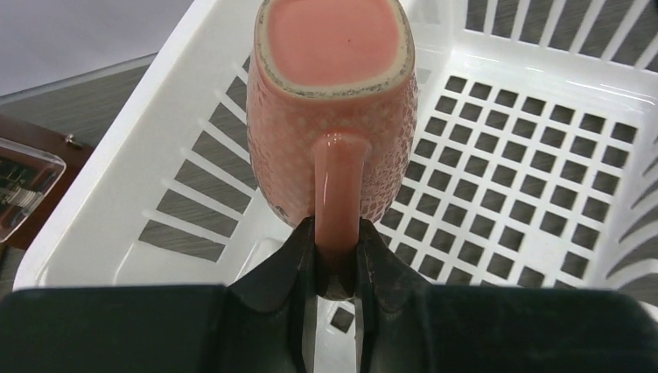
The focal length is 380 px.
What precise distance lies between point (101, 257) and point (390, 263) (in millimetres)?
171

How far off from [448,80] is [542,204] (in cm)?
12.0

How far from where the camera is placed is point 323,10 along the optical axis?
0.322ft

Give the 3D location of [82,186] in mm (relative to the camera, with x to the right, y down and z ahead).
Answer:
(-123, 0, 191)

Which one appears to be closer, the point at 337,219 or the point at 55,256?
the point at 337,219

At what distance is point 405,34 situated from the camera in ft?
0.320

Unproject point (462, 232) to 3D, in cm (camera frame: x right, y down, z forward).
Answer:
(9.2, 3.2, 25.8)

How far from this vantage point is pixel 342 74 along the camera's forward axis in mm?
93

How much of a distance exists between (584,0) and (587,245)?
20.3cm

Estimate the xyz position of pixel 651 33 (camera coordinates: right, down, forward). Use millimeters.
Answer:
(243, -115, 273)

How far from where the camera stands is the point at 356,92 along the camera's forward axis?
92 millimetres

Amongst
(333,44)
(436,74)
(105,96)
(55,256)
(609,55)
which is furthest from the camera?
(105,96)

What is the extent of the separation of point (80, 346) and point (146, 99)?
190 mm

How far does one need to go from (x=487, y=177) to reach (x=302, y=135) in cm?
20.3

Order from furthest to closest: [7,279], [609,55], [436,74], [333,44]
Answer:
[7,279], [436,74], [609,55], [333,44]

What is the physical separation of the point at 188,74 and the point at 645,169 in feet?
0.920

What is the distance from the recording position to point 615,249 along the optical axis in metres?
0.226

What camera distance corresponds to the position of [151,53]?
1.444 ft

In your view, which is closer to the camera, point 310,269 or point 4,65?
point 310,269

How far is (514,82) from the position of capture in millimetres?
282

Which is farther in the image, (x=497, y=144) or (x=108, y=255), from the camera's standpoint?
(x=497, y=144)

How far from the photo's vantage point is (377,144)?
0.348 feet

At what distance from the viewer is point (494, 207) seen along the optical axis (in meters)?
0.259
